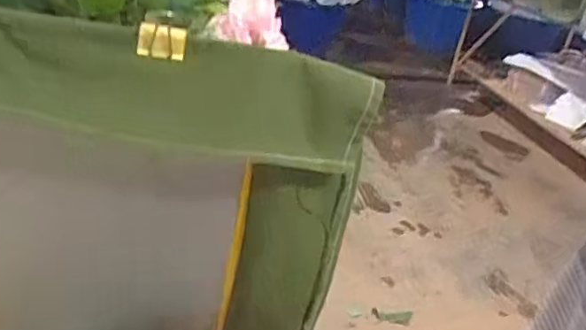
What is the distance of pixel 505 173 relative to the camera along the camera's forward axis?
277.1 centimetres

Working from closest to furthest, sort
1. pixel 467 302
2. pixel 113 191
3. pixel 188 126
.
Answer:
pixel 188 126, pixel 113 191, pixel 467 302

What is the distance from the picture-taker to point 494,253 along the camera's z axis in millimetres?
2301

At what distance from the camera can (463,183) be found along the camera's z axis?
105.45 inches

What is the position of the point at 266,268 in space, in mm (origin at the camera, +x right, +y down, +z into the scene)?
(-23, 89, 528)

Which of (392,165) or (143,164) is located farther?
(392,165)

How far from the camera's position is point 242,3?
0.54 m

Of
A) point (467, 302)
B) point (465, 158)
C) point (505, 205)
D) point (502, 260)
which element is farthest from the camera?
point (465, 158)

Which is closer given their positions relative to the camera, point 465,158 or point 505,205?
point 505,205

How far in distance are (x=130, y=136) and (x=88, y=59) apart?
0.195 ft

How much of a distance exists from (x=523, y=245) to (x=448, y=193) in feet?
1.21

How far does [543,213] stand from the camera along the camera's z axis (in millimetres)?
2554

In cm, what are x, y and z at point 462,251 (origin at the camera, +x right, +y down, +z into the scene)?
(62.7, 32.1, 229.5)

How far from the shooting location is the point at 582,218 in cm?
252.2

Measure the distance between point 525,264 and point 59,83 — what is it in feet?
6.96

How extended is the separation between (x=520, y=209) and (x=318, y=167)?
90.64 inches

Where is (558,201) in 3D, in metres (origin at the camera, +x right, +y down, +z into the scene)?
(1.112, 0.152, 2.616)

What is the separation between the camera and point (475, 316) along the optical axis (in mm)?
1970

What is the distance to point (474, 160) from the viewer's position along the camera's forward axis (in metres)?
2.83

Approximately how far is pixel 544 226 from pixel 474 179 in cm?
35.2

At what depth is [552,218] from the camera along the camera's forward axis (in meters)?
2.53

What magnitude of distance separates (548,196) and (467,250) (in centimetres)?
58.0

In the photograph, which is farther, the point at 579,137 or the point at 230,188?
the point at 579,137
